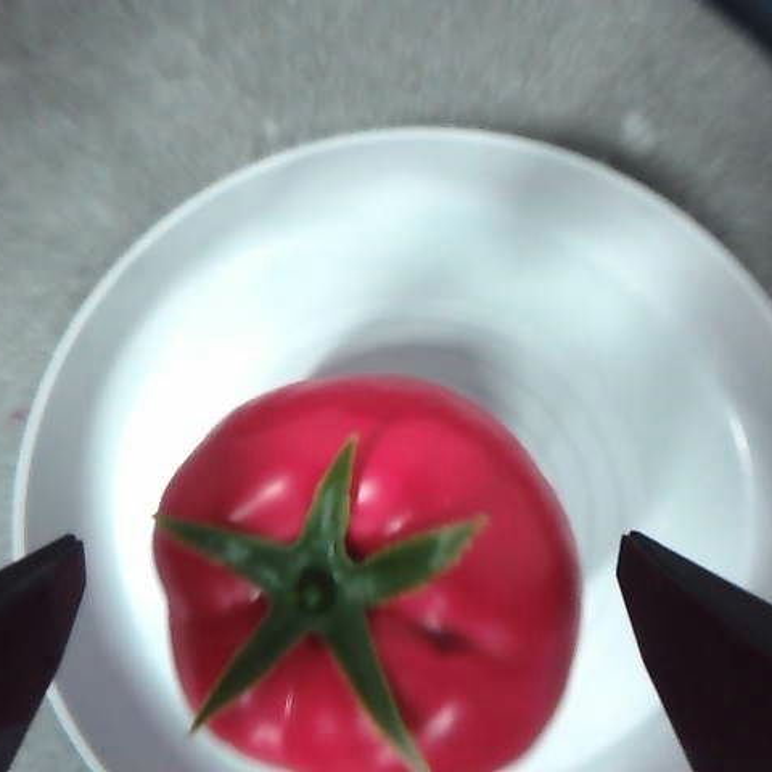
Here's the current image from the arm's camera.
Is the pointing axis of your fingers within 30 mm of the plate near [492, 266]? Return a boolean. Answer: False
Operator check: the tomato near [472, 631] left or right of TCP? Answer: Right.
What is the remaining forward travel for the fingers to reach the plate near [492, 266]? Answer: 0.067 m.
